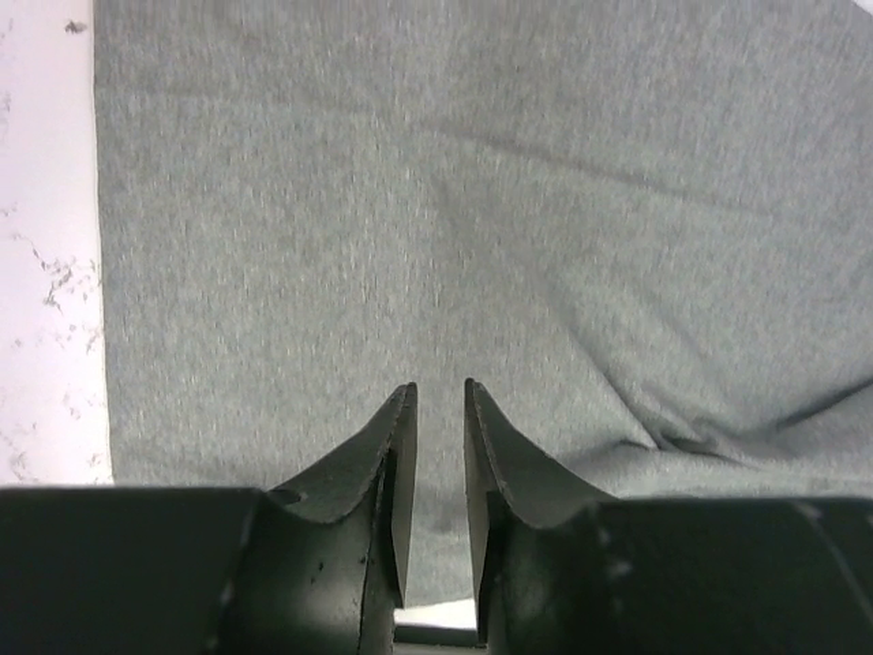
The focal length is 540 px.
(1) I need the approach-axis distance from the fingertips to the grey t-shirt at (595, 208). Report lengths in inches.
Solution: 6.0 in.
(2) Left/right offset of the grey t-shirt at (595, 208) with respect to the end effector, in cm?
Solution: 8.3 cm right.
